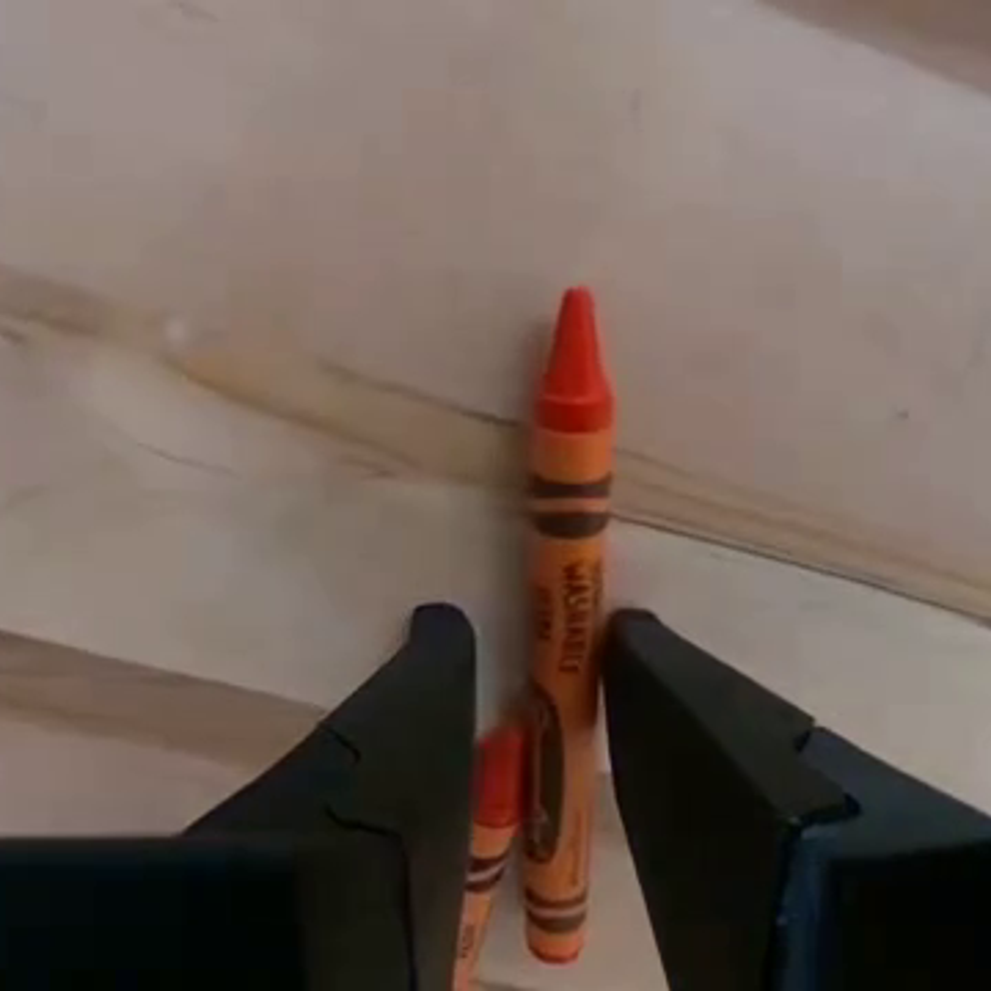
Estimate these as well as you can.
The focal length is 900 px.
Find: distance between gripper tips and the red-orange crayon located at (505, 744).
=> 1.3 centimetres.
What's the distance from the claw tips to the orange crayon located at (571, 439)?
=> 3.1 centimetres.
